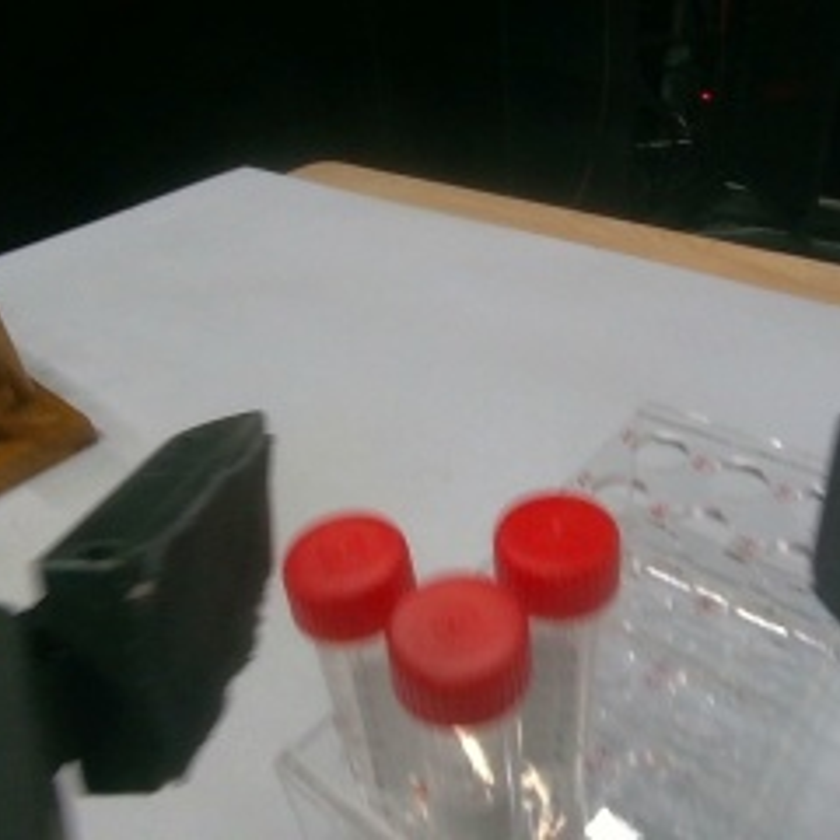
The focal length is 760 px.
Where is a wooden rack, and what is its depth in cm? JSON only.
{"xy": [22, 428], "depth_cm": 36.6}
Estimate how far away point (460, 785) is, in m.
0.123
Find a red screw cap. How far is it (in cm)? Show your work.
Location: (348, 561)
Endpoints: (285, 577), (411, 577)
Size in the image = 411 − 285 = 126 px
Physical size ≈ 2.0 cm
Distance = focal length × physical size / size in the image = 760 × 2.0 / 126 = 12.1 cm
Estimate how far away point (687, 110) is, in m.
2.011
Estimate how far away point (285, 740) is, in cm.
23.7
